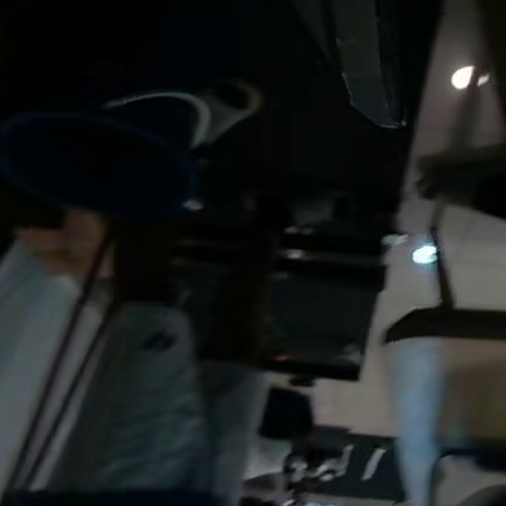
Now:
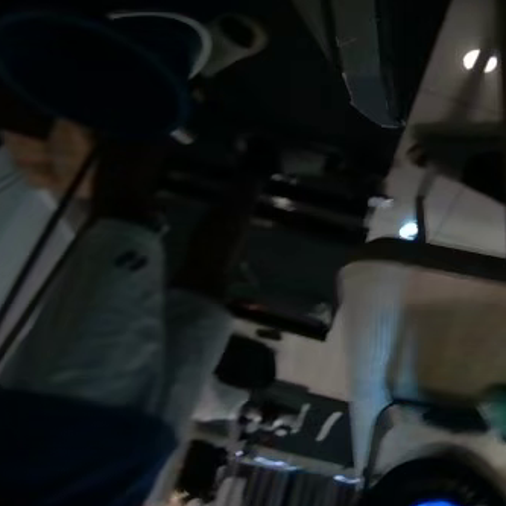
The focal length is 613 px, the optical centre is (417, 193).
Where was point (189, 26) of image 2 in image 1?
[185, 101]
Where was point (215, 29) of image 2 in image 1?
[210, 98]
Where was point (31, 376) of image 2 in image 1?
[78, 470]
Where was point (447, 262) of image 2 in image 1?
[485, 332]
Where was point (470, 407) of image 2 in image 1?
out of view
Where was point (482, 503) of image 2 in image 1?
out of view
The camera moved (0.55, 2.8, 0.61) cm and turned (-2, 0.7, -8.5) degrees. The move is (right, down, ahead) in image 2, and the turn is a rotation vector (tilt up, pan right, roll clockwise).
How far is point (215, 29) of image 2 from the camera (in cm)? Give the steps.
Match in image 1: (210, 98)
Lens distortion: small
Corrected for the turn = (210, 98) rotated by (2, -0.7, 8.5) degrees = (218, 45)
Parallax in y = 45 - 29 = 16 px
Pixels from centre = 45 - 193 = -148 px
Depth = (focal length · move down - pixels from centre · move ahead) / parallax = (613 · 2.8 - (-148) · 0.61) / 16 = (1716.4 - (-90.28)) / 16 = 1806.68 / 16 = 112.9 cm
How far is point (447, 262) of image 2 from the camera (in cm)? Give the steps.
Match in image 1: (485, 332)
Lens distortion: small
Corrected for the turn = (485, 332) rotated by (2, -0.7, 8.5) degrees = (457, 317)
Parallax in y = 317 - 262 = 55 px
Pixels from centre = 317 - 193 = 124 px
Depth = (focal length · move down - pixels from centre · move ahead) / parallax = (613 · 2.8 - 124 · 0.61) / 55 = (1716.4 - 75.64) / 55 = 1640.76 / 55 = 29.8 cm
